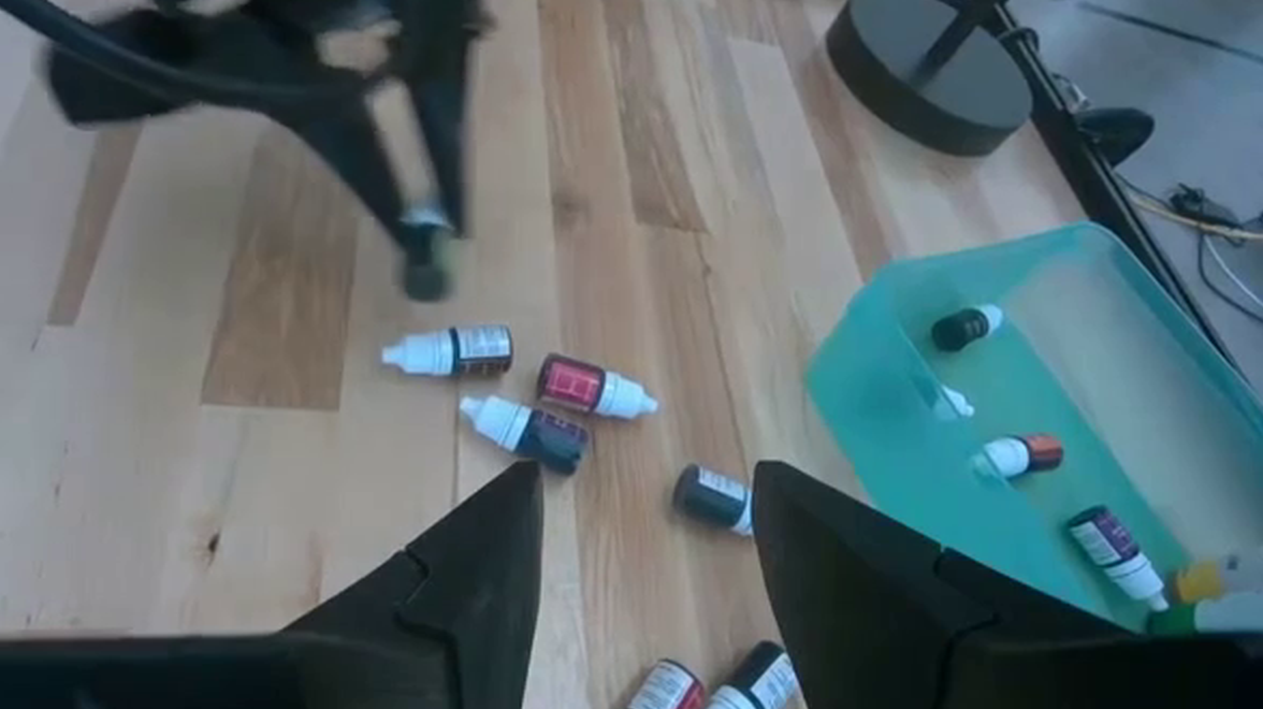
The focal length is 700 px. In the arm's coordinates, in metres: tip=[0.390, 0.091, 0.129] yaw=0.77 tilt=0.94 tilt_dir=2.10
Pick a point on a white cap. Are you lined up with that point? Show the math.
White cap: pixel (497, 415)
Going straight down, the gripper lands at: (476, 644)
Offset right in the image ≈ -0.001 m
Offset up in the image ≈ 0.078 m
Image right, in the arm's axes = (cos(yaw), sin(yaw)) = (cos(0.77), sin(0.77)) = (0.718, 0.696)
Image up, in the arm's axes = (-sin(yaw), cos(yaw)) = (-0.696, 0.718)
Move = offset right · image right + offset up · image up = -0.001 · (0.718, 0.696) + 0.078 · (-0.696, 0.718) = (-0.055, 0.055) m
New position = tip + move = (0.390, 0.091) + (-0.055, 0.055) = (0.335, 0.146) m
Length of the move = √((-0.055)² + 0.055²) = 0.078 m
Lined up (within 0.02 m)? 0.078 ≥ 0.02, so no
